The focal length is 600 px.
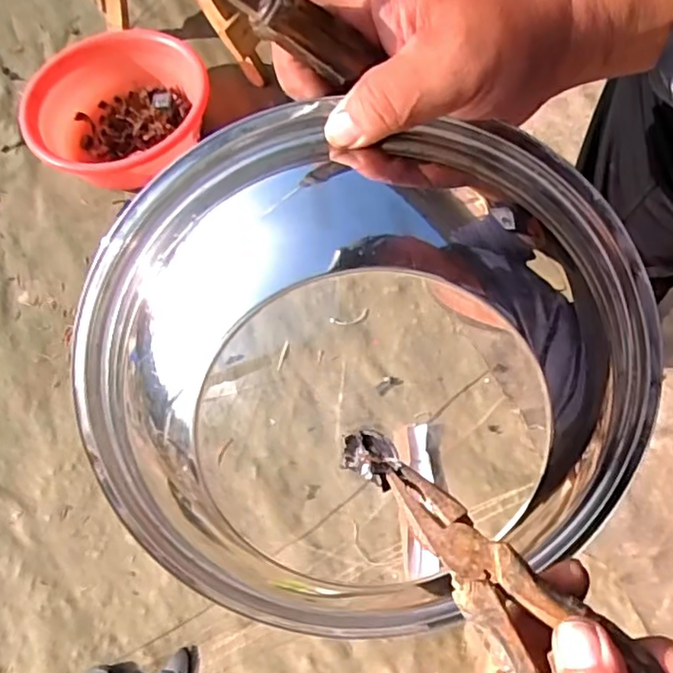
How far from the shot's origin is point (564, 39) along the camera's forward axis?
0.797 ft

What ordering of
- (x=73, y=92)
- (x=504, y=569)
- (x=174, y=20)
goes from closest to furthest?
(x=504, y=569), (x=73, y=92), (x=174, y=20)

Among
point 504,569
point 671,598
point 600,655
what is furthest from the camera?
point 671,598

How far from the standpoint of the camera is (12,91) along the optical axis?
0.99m

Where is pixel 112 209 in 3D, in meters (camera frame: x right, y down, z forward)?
(-0.323, -0.182, 0.875)

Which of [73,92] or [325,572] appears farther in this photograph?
[73,92]

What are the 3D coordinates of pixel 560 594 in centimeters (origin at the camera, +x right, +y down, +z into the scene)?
(8.4, 9.6, 22.5)

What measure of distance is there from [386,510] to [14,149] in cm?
77.3

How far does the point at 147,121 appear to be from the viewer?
885 millimetres

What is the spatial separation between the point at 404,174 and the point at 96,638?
60.8 cm

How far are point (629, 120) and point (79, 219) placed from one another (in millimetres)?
732

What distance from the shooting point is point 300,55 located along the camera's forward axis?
242 millimetres

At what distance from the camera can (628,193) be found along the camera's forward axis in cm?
43.9

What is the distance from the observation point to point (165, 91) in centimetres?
91.2

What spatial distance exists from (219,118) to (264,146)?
2.138 ft

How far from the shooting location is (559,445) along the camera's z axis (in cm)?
34.0

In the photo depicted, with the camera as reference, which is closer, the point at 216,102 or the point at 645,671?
the point at 645,671

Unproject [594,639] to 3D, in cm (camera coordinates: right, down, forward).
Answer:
(8.8, 10.4, 20.6)

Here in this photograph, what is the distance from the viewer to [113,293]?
0.29 meters

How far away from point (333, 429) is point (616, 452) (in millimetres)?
422

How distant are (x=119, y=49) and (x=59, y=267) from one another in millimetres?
331

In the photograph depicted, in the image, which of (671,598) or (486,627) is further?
(671,598)

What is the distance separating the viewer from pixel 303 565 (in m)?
0.65
